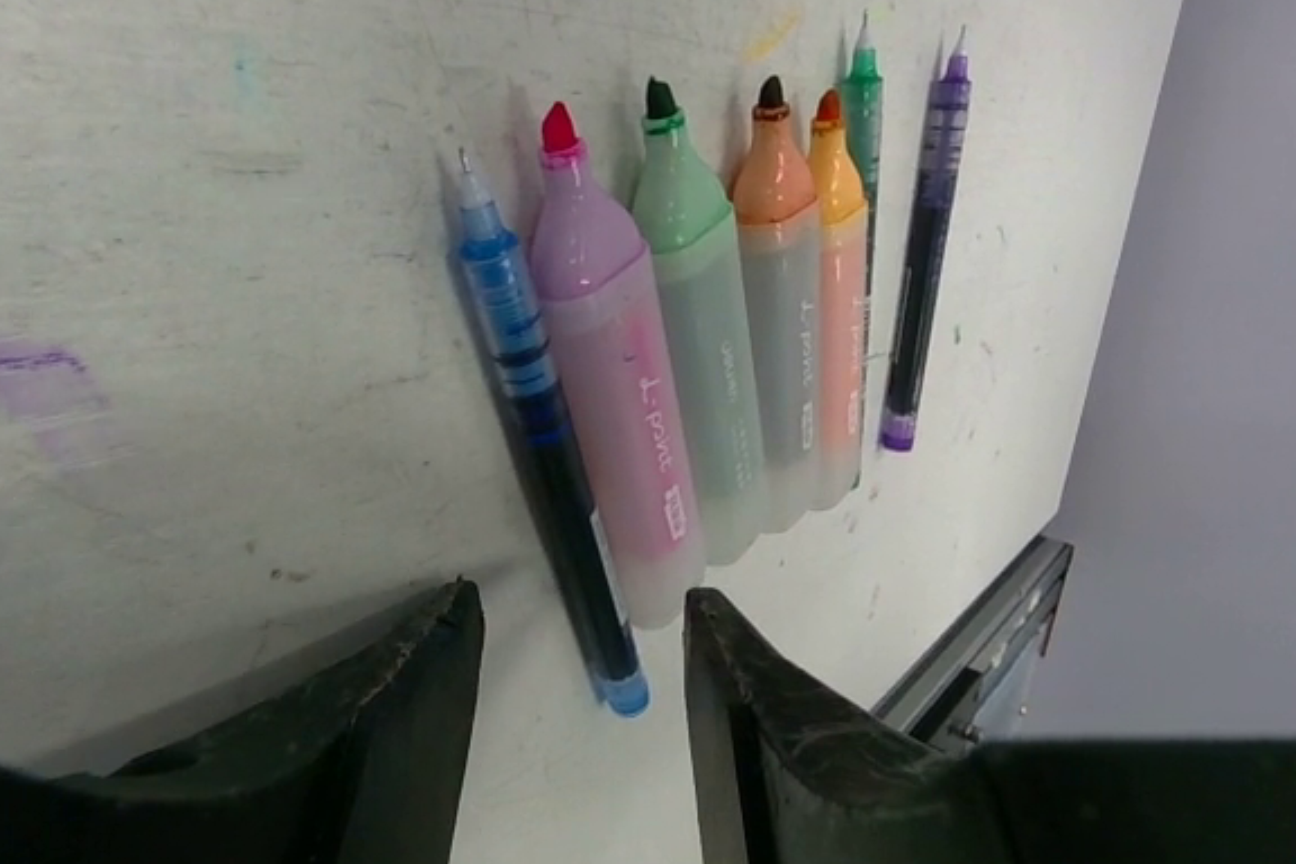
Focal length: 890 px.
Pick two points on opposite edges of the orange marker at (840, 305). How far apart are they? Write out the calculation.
Actual size ≈ 10.0 cm
Edges: (838, 95), (843, 495)
Size in pixels = √((843 - 838)² + (495 - 95)²) = 400 px
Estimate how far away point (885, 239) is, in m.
0.25
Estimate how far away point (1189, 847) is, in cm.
3.2
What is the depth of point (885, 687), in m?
0.38
